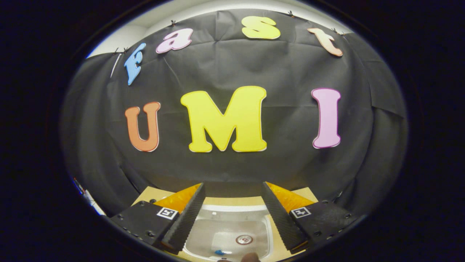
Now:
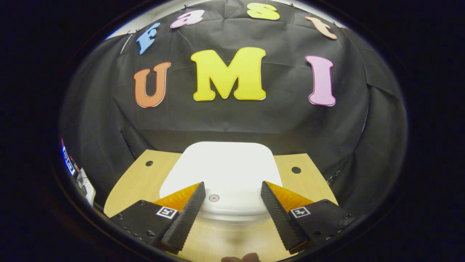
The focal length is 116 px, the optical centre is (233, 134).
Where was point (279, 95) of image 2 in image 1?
[281, 143]
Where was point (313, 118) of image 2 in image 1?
[316, 159]
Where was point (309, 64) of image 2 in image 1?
[315, 100]
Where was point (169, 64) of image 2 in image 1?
[159, 105]
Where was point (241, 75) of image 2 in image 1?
[239, 125]
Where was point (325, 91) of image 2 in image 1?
[330, 132]
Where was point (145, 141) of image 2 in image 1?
[146, 179]
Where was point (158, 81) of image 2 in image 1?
[150, 124]
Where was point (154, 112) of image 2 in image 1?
[151, 157]
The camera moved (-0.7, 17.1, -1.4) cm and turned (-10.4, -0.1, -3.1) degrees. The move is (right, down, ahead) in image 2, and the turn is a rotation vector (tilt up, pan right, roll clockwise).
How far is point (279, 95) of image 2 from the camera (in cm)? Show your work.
In image 1: (281, 143)
Lens distortion: too large to triangulate
Depth by eye ~ 46.3 cm
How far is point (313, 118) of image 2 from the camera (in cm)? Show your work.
In image 1: (316, 159)
Lens distortion: too large to triangulate
Depth by eye ~ 48.3 cm
